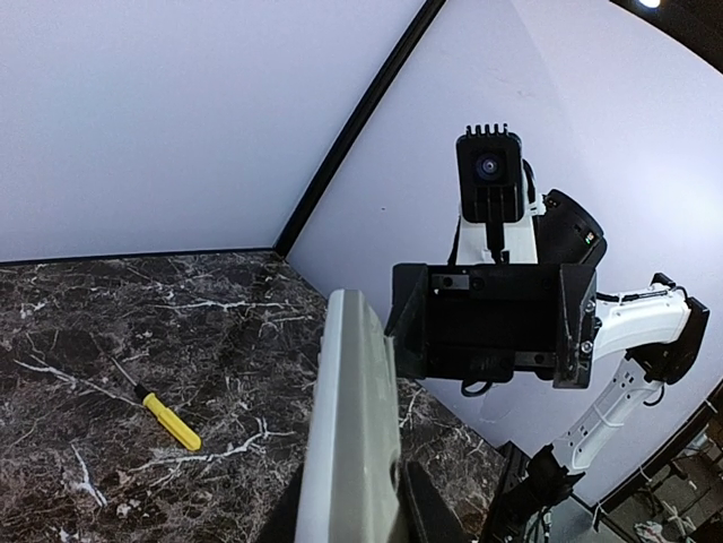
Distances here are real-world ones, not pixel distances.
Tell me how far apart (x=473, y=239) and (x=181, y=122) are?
1.695 ft

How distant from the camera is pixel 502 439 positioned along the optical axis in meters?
0.77

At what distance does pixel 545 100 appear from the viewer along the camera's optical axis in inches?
26.83

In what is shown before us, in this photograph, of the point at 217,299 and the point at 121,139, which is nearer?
the point at 121,139

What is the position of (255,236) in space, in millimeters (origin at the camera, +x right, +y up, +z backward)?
(-229, 86, -901)

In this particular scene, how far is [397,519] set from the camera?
0.218ft

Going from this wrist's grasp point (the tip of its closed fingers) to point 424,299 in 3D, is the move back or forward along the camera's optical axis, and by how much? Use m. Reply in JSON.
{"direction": "forward", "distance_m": 0.124}

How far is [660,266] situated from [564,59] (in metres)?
0.47

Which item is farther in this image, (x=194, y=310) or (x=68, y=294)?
(x=194, y=310)

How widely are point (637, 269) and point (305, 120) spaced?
2.435 ft

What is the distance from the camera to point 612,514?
2.132ft

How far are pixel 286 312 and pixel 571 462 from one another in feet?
1.83

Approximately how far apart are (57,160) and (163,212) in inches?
9.25

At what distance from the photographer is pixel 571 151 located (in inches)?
26.24

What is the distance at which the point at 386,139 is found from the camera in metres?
0.86

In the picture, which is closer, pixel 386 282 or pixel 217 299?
pixel 217 299

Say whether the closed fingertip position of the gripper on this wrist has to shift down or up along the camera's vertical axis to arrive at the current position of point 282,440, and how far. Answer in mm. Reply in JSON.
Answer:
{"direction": "down", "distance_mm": 161}

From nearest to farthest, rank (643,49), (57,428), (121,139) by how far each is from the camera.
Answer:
(57,428) < (121,139) < (643,49)

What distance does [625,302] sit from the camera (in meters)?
0.34

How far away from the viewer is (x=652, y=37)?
539mm

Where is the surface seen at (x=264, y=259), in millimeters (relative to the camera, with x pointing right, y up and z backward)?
(-198, 30, -865)

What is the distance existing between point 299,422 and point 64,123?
52.0 centimetres

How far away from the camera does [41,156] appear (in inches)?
15.09

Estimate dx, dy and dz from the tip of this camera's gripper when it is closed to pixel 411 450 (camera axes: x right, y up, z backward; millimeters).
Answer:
(94, -232, -485)

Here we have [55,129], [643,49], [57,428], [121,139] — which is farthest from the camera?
[643,49]

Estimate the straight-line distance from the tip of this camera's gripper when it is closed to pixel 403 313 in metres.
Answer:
0.09

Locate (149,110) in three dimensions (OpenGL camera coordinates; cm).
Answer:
(-29.8, 23.9, -48.3)
